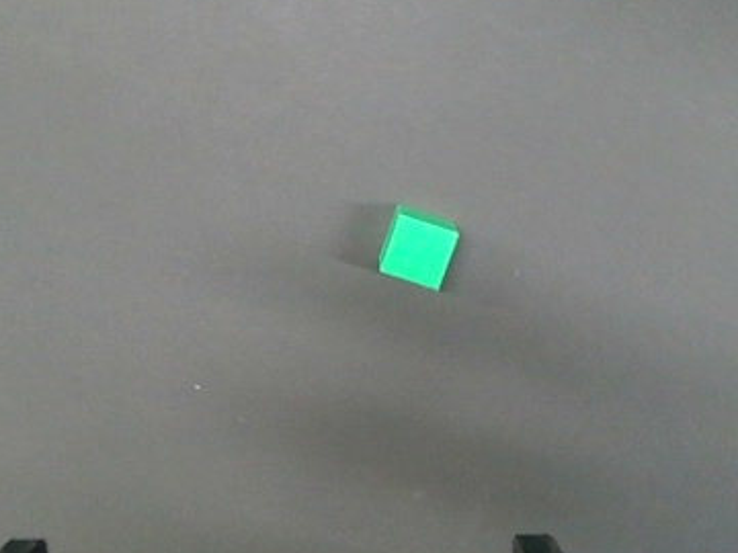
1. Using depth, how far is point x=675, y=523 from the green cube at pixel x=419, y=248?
~25.9 cm
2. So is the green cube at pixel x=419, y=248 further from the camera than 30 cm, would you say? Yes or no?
yes
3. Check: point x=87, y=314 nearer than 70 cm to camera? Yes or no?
yes
